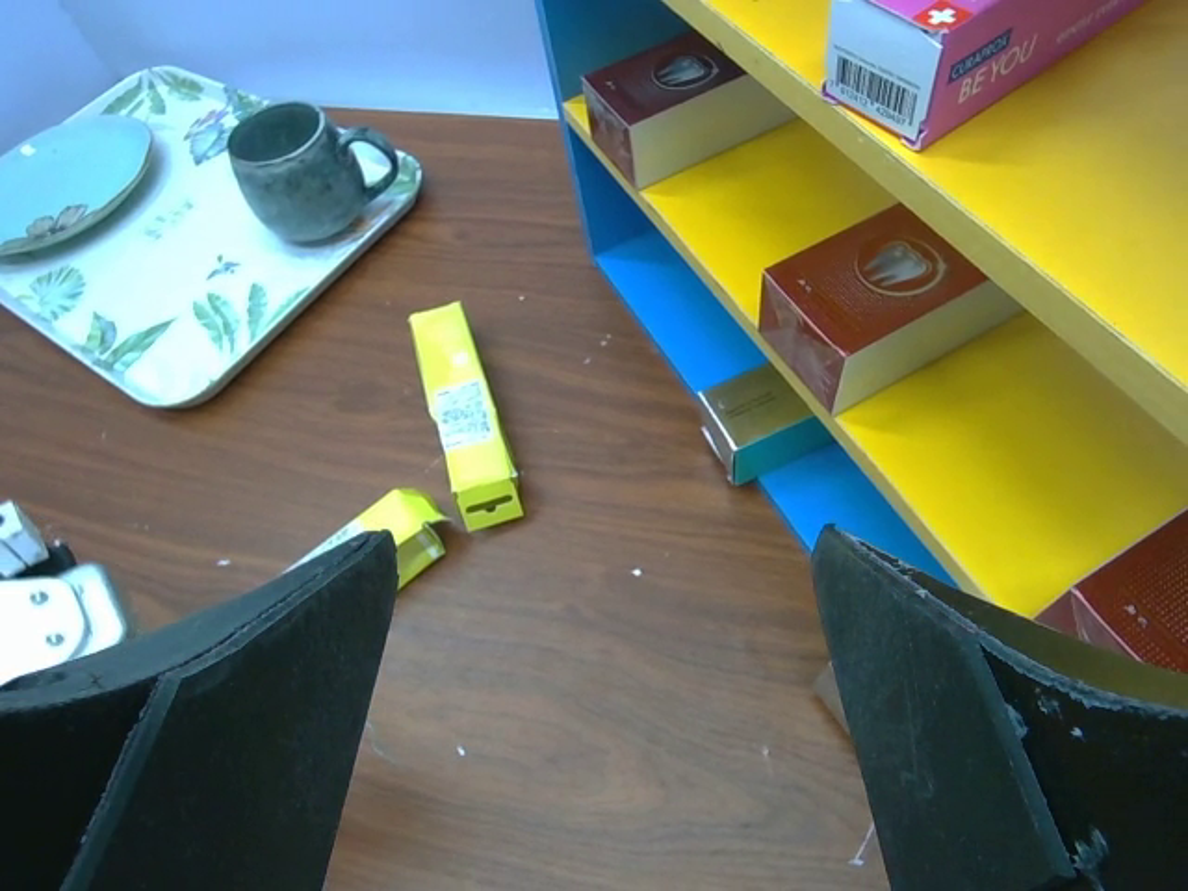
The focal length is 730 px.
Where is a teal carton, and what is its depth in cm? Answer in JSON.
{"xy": [761, 424], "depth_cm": 41.7}
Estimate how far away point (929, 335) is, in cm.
29.5
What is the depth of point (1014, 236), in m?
0.175
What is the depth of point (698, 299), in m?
0.527
